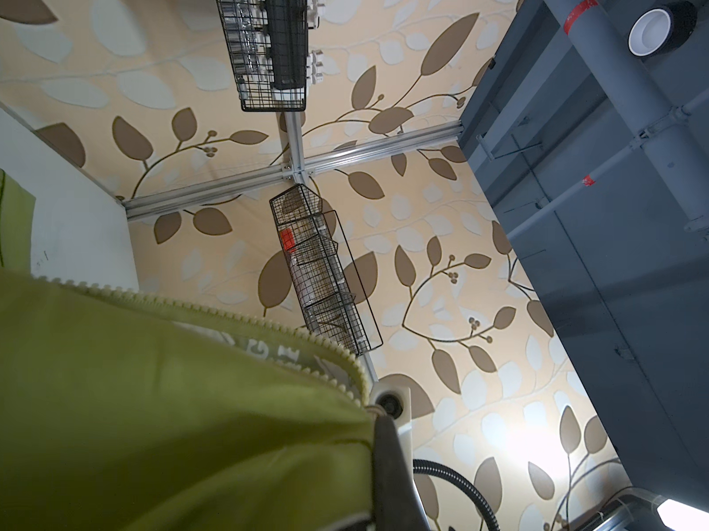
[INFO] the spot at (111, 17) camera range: 42 centimetres
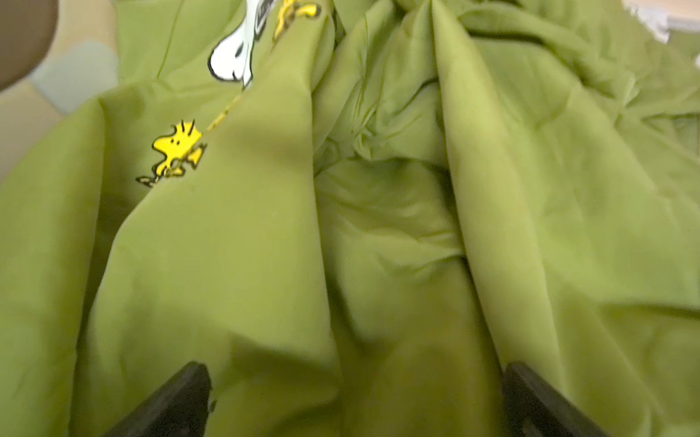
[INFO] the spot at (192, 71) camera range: 24 centimetres
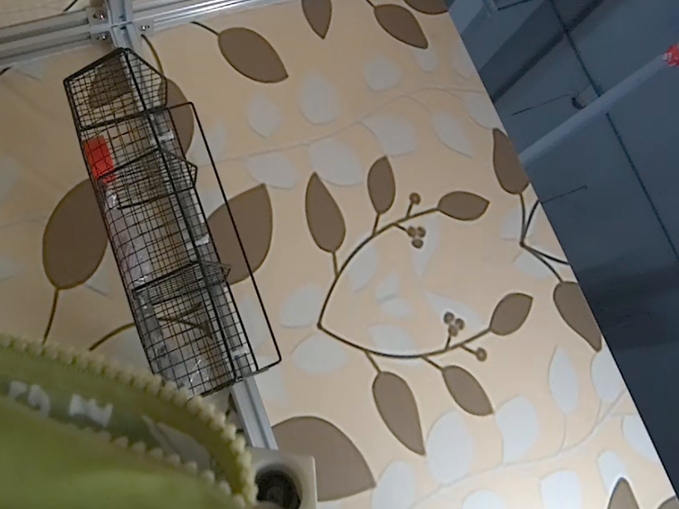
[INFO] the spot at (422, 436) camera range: 77 centimetres
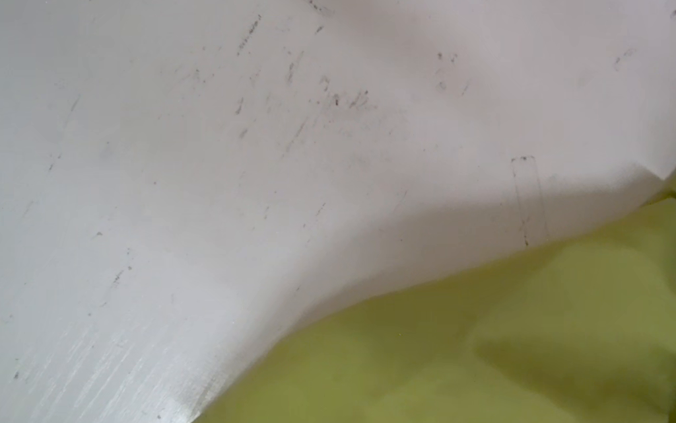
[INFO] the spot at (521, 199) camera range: 21 centimetres
